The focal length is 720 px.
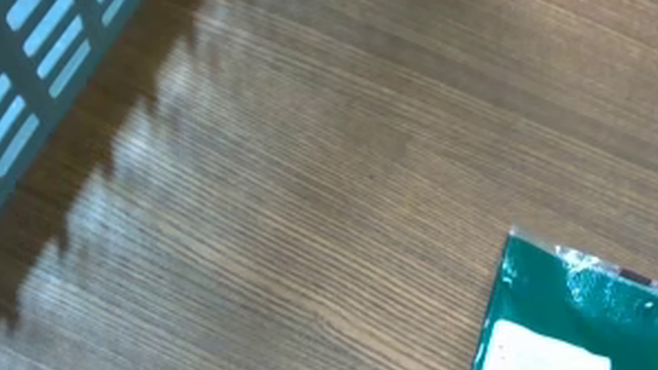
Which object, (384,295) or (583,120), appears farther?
(583,120)

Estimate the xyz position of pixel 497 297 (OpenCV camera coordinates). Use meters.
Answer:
(0.076, 0.050, 0.325)

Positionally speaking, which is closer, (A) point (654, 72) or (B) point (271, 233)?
(B) point (271, 233)

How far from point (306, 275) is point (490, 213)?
0.297ft

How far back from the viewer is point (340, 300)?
0.324 meters

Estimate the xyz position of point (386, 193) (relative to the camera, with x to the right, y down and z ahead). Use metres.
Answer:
(0.028, 0.004, 0.338)

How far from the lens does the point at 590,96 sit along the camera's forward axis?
35.7cm

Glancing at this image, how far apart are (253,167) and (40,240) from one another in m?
0.097

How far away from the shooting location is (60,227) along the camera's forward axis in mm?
325

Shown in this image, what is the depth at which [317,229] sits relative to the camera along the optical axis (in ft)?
1.089

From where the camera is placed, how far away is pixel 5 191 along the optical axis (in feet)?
0.962

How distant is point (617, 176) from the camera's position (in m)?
0.347

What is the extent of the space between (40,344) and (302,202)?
124mm

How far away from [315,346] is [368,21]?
0.160 metres

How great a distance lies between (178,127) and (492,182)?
151 millimetres

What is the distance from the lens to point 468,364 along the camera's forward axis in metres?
0.320

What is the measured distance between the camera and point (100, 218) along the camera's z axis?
0.327m

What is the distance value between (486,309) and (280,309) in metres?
0.092

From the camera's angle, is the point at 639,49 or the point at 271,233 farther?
the point at 639,49

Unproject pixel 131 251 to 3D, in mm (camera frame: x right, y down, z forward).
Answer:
(-85, 28, 325)

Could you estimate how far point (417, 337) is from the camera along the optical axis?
322 millimetres
